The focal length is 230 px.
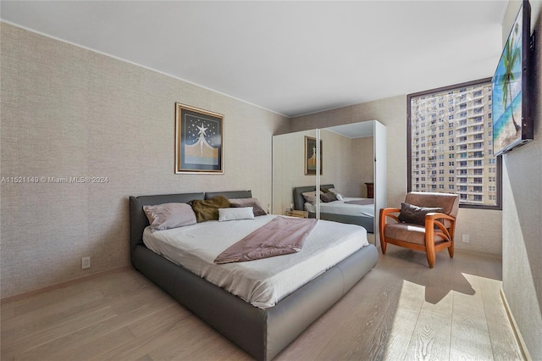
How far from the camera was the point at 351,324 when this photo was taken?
6.20 feet

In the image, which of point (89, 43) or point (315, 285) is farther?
point (89, 43)

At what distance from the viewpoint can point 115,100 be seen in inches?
115

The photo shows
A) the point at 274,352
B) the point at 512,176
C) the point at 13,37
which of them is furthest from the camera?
the point at 13,37

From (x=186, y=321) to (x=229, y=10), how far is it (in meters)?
2.71

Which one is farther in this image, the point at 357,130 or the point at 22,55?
the point at 357,130

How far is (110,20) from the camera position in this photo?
7.38ft

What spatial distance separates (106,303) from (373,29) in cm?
372

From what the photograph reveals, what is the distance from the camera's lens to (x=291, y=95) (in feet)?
13.9

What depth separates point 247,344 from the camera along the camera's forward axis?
154 cm

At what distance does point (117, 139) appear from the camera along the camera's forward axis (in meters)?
2.92

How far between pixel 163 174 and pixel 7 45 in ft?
6.28

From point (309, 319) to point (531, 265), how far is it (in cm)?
146

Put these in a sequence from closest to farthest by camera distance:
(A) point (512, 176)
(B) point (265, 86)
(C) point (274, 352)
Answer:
(C) point (274, 352) < (A) point (512, 176) < (B) point (265, 86)

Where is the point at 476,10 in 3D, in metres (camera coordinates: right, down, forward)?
(1.85, -1.53, 2.11)

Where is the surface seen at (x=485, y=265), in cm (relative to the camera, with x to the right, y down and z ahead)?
(283, 112, 309)

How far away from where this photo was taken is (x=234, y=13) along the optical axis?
2125 millimetres

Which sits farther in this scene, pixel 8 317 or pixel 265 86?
pixel 265 86

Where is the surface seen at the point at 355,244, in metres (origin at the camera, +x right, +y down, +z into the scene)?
(0.95, 0.72, 2.65)

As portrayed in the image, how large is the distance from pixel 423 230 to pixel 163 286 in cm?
321

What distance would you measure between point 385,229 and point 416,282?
946 millimetres

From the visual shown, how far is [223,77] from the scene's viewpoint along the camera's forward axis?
137 inches

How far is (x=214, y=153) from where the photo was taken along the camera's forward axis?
3.99 metres
